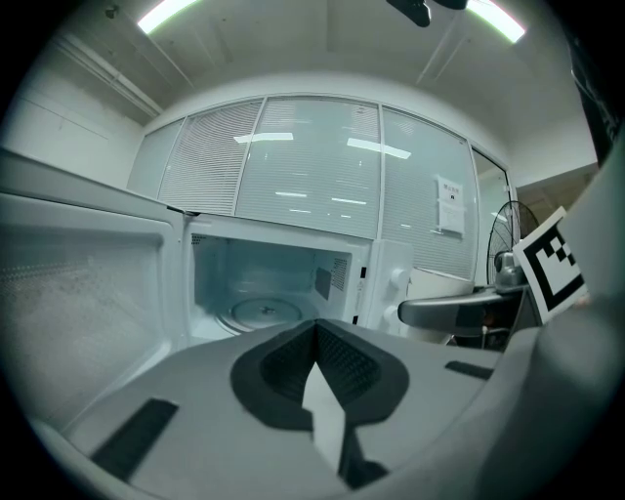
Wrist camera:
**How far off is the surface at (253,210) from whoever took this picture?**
That's 40.4 in.

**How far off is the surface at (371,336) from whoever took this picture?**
That's 3.0 in.

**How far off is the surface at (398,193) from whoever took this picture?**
That's 39.2 in.

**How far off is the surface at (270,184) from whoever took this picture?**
That's 40.3 in.

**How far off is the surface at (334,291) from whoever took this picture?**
That's 12.7 in.

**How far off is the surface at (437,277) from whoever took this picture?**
That's 4.7 in.

